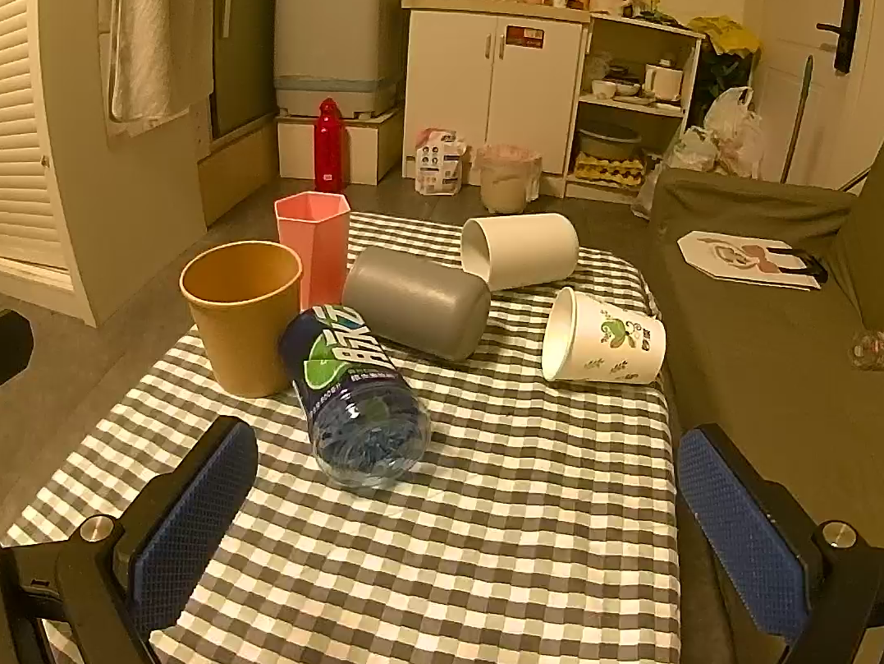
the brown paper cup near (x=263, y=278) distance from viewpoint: 36.7 centimetres
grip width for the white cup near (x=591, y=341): 5.8 centimetres
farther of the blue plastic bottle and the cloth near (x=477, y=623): The blue plastic bottle
